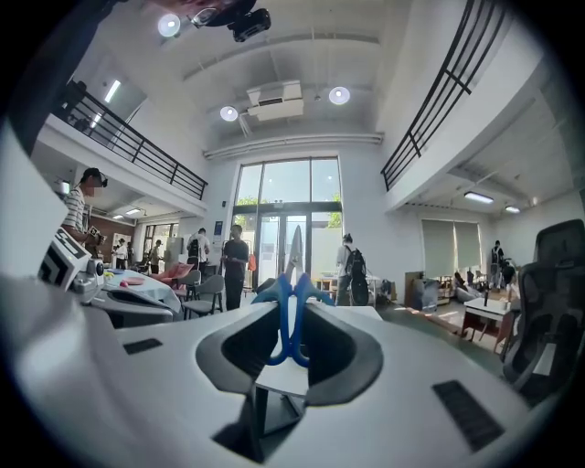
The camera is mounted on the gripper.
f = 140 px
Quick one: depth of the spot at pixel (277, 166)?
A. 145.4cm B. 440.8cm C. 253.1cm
B.
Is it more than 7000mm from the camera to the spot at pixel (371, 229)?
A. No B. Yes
A.
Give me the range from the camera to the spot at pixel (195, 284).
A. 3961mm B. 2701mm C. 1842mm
C.
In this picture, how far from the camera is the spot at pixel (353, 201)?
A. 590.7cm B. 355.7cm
B.
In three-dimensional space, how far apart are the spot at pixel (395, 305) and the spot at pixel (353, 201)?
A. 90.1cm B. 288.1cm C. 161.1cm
B.
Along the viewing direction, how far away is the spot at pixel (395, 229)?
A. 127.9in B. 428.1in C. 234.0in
A.
